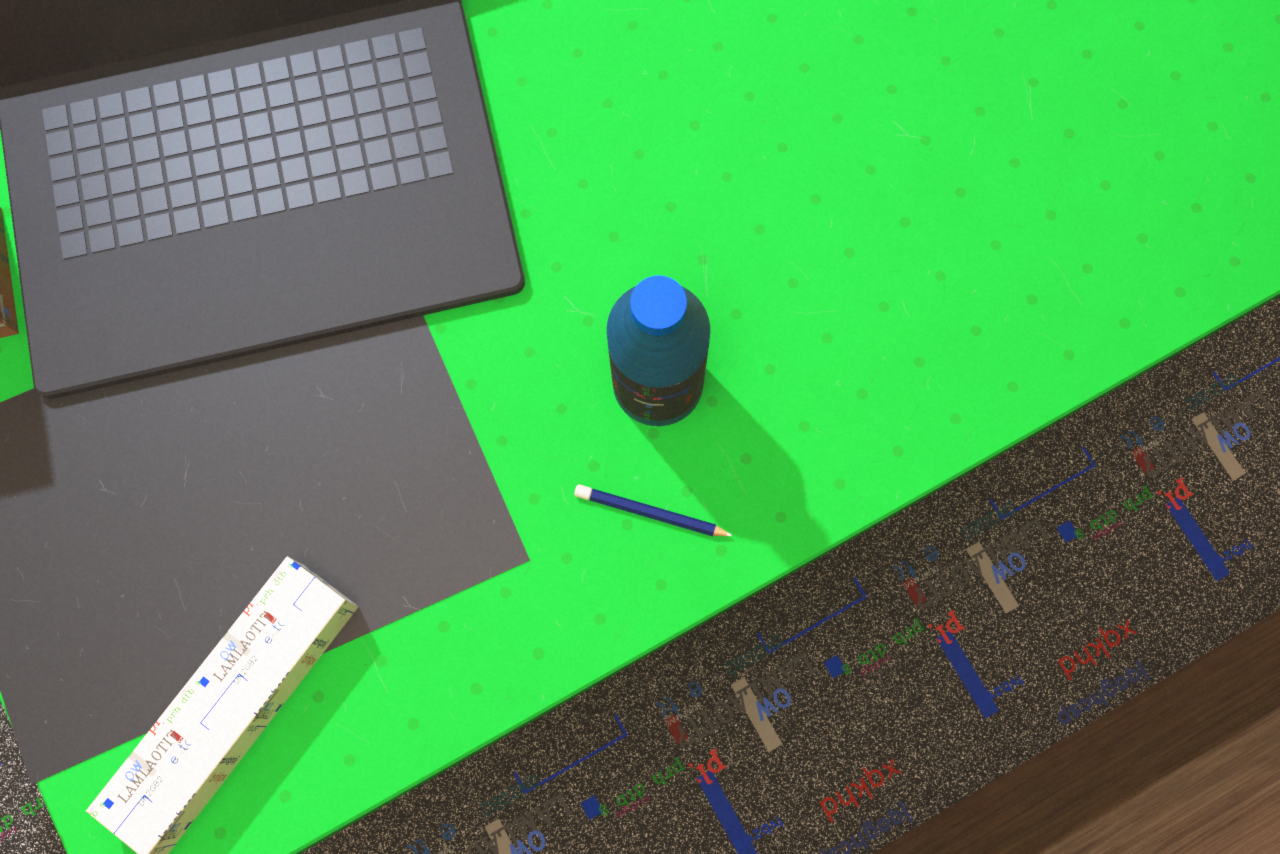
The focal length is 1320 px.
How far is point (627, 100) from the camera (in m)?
0.910
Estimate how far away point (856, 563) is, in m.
1.645
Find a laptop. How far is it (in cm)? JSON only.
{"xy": [241, 177], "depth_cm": 88.4}
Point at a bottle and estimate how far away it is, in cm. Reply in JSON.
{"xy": [658, 351], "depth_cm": 73.0}
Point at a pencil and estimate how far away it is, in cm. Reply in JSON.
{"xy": [649, 511], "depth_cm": 83.4}
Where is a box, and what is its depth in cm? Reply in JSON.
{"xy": [222, 710], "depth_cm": 77.6}
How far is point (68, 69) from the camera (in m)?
0.894
